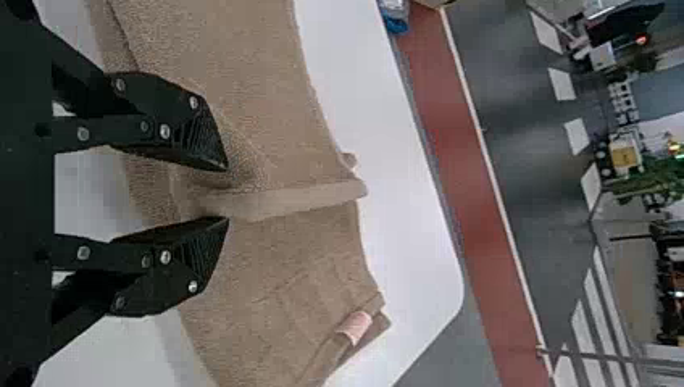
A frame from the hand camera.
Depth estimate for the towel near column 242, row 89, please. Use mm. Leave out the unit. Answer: 267
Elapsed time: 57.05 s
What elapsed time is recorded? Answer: 57.05 s
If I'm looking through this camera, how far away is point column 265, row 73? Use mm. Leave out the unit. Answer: 280
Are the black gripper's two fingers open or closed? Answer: Partly open
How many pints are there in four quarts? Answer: Eight pints
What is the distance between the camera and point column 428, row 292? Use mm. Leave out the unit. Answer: 410
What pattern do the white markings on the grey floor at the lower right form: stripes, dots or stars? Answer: Stripes
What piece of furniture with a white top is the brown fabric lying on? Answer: Table
